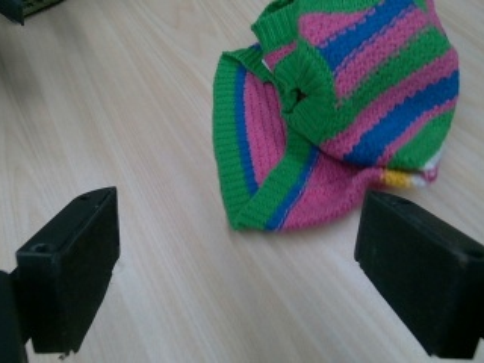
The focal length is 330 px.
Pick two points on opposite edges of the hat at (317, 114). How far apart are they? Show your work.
Real size ≈ 14.6 cm
Edges: (214, 114), (452, 114)
Size in pixels = 452 - 214 = 238 px
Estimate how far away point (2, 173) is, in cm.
25.5
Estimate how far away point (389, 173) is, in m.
0.174
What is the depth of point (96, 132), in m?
0.255
